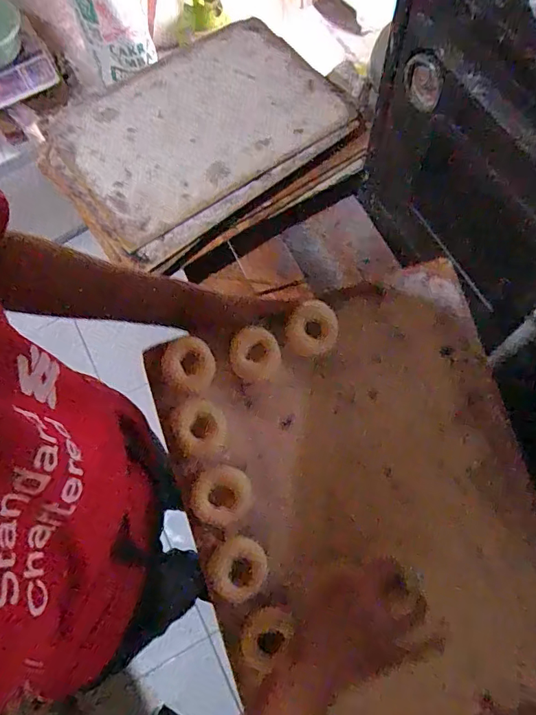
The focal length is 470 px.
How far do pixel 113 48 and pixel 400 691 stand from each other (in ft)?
6.788

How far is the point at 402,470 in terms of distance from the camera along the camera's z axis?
60.7cm

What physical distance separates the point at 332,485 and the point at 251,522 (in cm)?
11.1

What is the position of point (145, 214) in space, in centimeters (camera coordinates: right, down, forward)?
(-26.4, -30.9, 101.9)

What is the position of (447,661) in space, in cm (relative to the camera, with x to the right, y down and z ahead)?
(21.8, 37.0, 57.6)

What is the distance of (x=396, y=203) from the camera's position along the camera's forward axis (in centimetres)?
103.7

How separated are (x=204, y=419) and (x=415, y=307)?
31.1 cm

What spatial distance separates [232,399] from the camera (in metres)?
0.600

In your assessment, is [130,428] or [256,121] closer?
[130,428]

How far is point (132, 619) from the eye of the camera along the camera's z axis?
22.12 inches

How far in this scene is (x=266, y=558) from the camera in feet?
1.893

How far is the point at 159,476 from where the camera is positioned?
586 mm

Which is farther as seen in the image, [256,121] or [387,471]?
[256,121]

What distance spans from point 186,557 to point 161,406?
0.187 meters

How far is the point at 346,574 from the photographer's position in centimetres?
57.4

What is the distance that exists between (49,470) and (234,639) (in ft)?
1.139

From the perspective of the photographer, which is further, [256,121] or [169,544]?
[256,121]

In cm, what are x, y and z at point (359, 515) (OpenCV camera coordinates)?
(11.5, 19.9, 59.4)

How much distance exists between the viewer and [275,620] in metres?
0.564

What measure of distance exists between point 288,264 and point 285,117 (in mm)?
332

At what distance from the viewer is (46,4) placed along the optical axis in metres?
1.764
